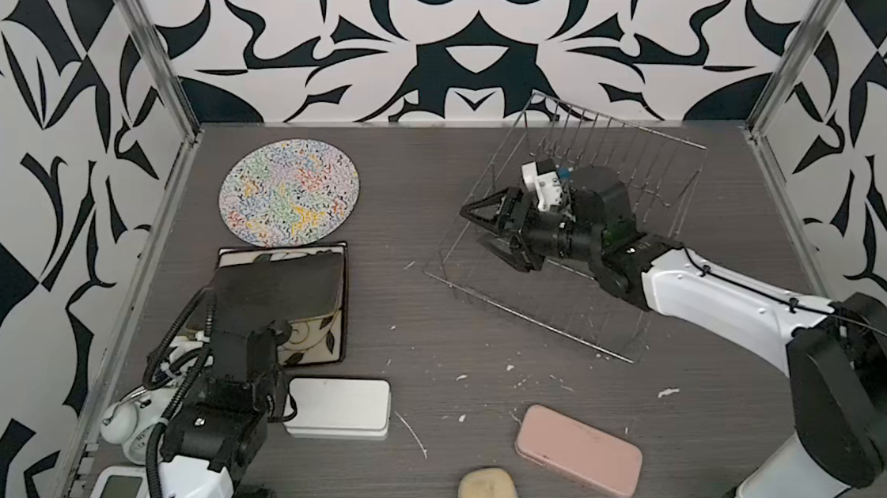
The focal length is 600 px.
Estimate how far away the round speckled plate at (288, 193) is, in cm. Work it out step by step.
Endpoints: (217, 193), (359, 193)
Actual span ≈ 26.3 cm
Span in pixels = 359 − 217 = 142 px
Distance = focal length × actual span / span in pixels = 600 × 26.3 / 142 = 111.1 cm
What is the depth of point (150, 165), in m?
1.149
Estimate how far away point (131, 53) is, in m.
1.081
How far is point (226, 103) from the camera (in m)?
1.238
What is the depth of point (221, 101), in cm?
123.2
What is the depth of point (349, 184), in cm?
113.8
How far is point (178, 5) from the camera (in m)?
1.063
